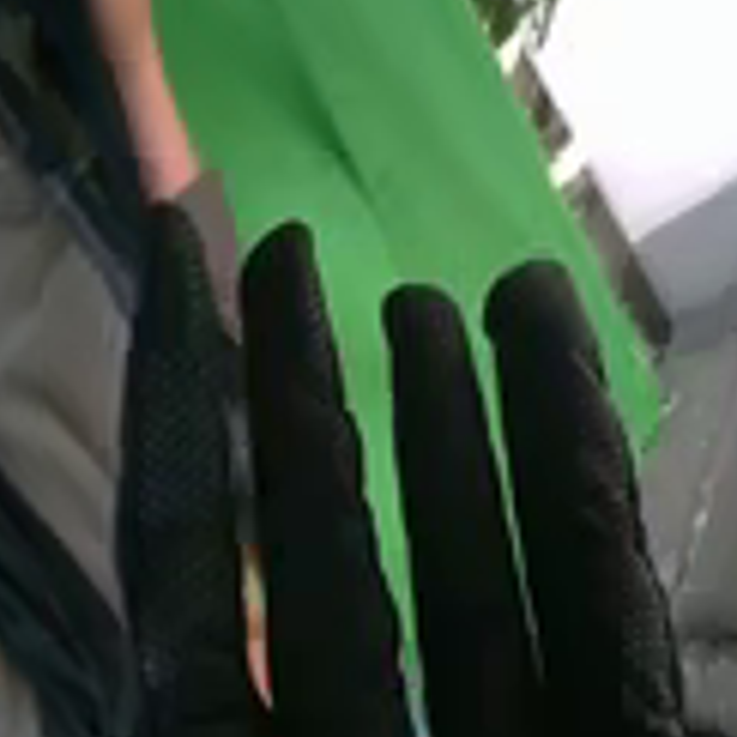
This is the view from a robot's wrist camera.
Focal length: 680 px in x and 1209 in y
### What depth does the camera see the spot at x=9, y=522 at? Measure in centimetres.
Around 73.3 cm

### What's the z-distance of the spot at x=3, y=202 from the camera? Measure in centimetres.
Around 72.2 cm

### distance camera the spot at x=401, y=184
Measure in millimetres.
Around 1415 mm

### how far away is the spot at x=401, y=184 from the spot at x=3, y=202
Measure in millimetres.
Around 825 mm

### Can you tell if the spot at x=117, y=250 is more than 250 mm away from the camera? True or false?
True

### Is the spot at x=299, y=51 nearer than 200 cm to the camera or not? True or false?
True

